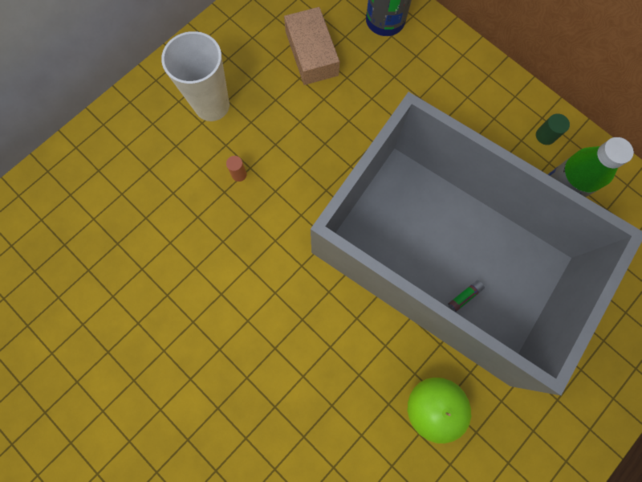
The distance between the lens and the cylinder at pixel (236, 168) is 23 inches.
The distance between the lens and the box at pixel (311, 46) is 25 inches.
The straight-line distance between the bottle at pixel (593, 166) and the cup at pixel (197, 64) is 20 inches.
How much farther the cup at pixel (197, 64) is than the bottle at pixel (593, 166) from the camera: 4 inches.
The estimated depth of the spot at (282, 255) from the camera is 23 inches.
